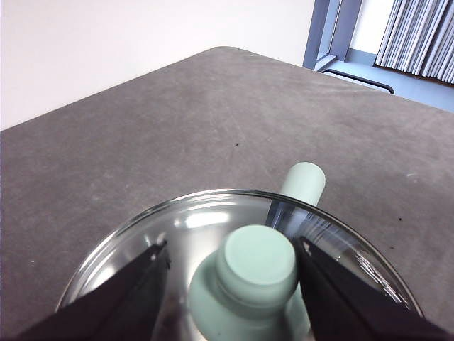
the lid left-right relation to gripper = left
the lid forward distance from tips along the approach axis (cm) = 6
